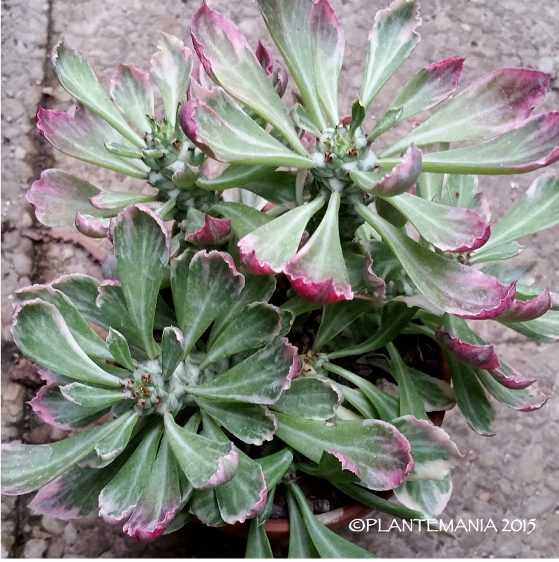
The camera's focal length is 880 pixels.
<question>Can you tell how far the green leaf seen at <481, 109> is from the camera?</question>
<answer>Its depth is about 30.4 cm.</answer>
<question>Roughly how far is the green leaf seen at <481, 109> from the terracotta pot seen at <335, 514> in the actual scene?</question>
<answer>About 16.9 cm, straight-line.</answer>
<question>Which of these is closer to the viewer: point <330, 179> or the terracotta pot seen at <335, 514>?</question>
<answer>Point <330, 179> is closer to the camera.</answer>
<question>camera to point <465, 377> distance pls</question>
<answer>That's 35.4 cm.</answer>
